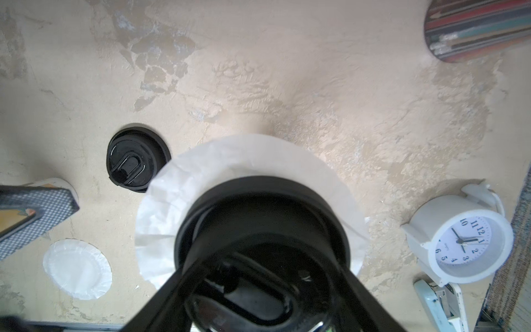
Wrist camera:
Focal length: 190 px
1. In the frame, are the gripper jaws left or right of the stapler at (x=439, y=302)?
Left.
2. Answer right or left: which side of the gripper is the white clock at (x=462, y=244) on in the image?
Right.
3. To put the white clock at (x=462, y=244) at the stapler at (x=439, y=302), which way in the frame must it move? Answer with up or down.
Down.
